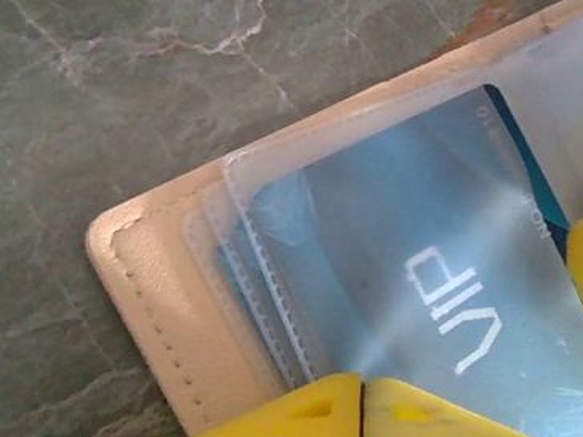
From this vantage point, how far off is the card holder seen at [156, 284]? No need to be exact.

10 centimetres

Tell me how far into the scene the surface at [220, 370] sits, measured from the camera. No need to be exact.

10 centimetres

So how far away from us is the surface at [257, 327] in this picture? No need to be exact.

10 centimetres

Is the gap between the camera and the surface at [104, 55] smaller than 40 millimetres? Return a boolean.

false

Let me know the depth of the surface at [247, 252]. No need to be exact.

10 centimetres

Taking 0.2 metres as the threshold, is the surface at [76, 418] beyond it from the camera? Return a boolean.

false

